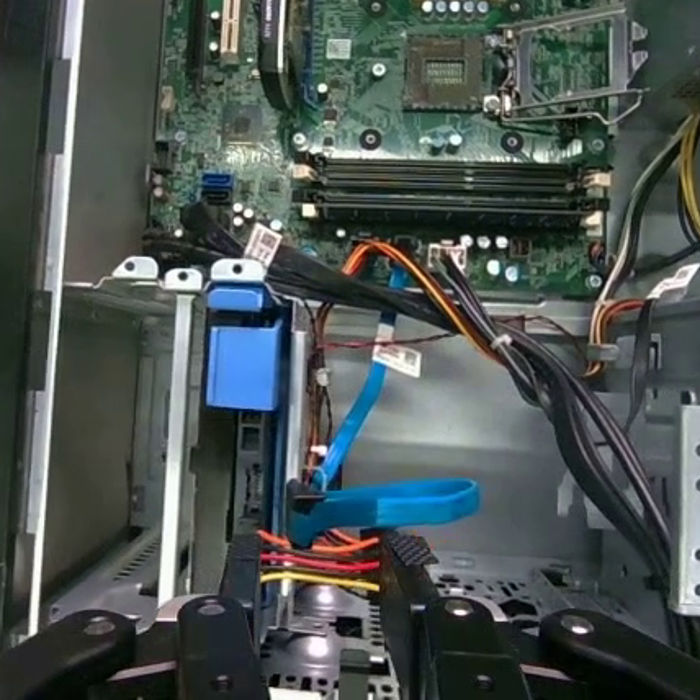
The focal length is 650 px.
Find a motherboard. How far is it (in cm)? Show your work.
Pixel: (386, 77)
Edge pixels: (163, 72), (616, 110)
Apparent size = √((616 - 163)² + (110 - 72)²) = 455 px
Actual size ≈ 24.9 cm
Distance = focal length × actual size / apparent size = 650 × 24.9 / 455 = 35.6 cm
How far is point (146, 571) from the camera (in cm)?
27.2
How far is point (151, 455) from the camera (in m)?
0.37
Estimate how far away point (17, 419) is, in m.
0.20
